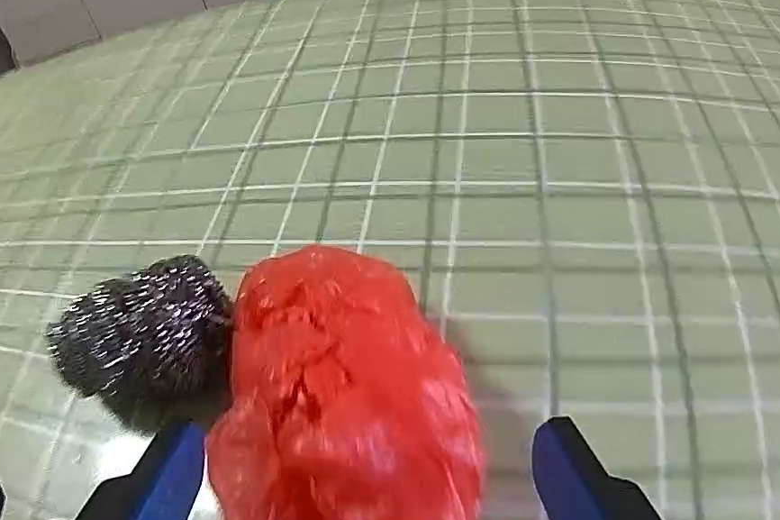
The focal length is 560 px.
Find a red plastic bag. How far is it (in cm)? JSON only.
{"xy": [348, 461], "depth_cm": 11.7}
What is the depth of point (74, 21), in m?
1.523
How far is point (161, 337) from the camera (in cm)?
15.8
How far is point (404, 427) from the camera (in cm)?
12.0
